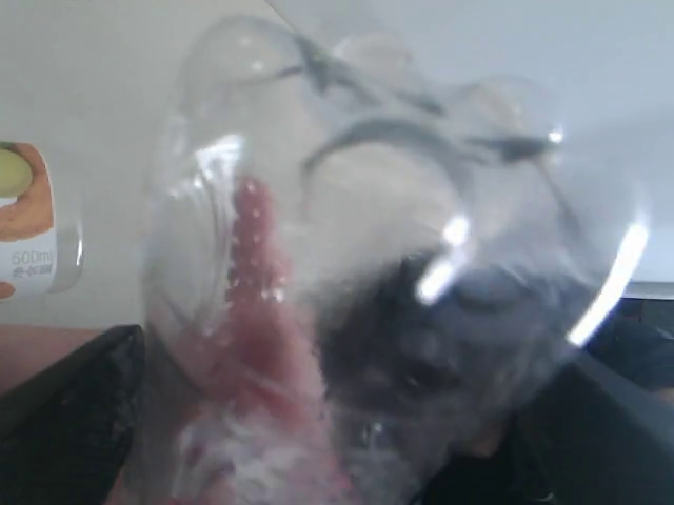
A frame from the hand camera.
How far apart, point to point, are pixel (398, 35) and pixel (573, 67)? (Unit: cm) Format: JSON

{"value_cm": 13}

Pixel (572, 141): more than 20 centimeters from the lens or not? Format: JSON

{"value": true}

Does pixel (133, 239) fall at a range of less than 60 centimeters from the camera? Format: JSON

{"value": true}

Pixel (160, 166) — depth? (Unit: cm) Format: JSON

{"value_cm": 31}

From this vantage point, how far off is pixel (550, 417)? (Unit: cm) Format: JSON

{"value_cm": 11}

